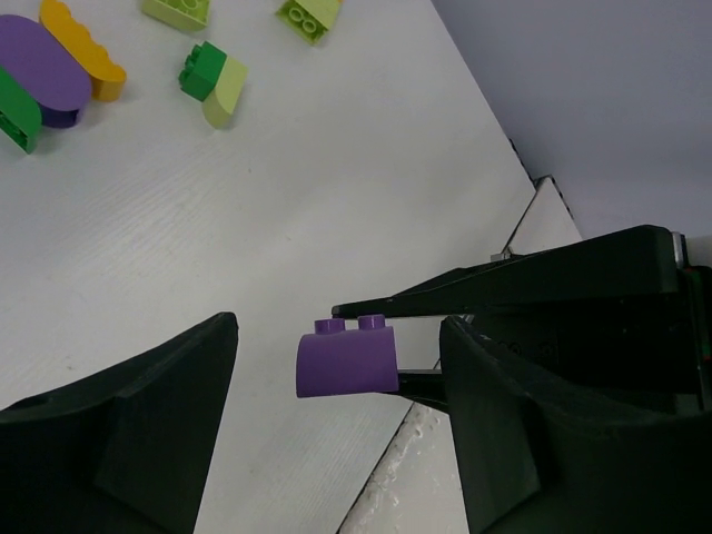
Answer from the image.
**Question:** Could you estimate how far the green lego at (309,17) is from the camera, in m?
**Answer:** 0.413 meters.

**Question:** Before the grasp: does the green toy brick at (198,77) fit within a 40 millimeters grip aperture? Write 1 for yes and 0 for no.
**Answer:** 1

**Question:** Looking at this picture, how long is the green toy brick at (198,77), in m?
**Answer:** 0.041 meters.

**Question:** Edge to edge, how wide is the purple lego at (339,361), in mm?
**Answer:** 33 millimeters.

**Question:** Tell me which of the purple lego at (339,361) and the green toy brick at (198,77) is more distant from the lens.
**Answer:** The green toy brick.

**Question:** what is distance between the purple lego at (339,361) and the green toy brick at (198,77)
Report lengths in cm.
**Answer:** 28.2 centimeters.

